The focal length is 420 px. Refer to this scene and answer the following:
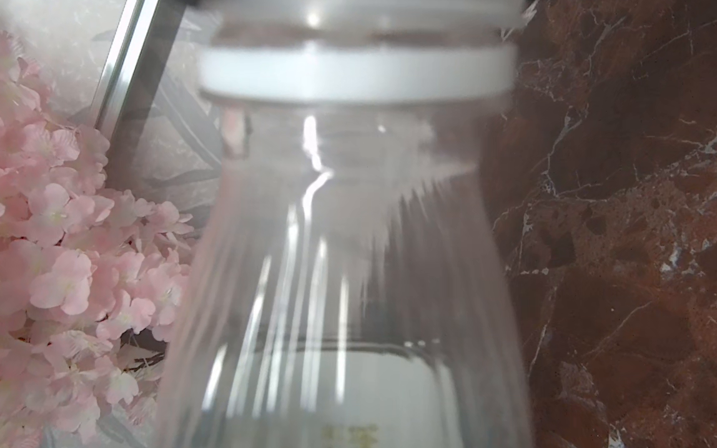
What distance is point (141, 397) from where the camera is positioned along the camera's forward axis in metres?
0.344

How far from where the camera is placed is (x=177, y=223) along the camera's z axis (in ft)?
1.299

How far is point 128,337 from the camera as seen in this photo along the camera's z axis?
347mm

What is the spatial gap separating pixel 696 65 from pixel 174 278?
0.408 m

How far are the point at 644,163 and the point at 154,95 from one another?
0.497 meters

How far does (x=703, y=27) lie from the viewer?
0.301m

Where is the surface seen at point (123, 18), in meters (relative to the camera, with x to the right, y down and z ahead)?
(-0.253, -0.207, 0.425)

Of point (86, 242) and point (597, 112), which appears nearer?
point (86, 242)

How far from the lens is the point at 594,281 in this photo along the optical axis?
323 mm

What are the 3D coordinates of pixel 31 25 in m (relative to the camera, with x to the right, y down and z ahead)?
(-0.359, -0.204, 0.428)

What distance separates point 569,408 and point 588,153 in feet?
0.608

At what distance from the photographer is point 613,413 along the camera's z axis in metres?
0.290

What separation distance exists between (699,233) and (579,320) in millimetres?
94

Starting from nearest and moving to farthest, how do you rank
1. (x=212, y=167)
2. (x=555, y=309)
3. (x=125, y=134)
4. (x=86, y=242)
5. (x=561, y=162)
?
(x=86, y=242) < (x=555, y=309) < (x=561, y=162) < (x=125, y=134) < (x=212, y=167)

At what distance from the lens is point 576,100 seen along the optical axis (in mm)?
379

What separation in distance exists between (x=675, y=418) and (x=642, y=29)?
0.883 ft

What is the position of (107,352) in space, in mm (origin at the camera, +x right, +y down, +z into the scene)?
(-187, 88, 311)

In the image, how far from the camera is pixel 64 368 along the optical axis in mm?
300

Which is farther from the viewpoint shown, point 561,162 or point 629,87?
point 561,162

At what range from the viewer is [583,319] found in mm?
322

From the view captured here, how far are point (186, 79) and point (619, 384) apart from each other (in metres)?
0.506

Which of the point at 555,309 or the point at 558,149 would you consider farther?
the point at 558,149

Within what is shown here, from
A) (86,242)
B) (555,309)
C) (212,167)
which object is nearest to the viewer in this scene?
(86,242)
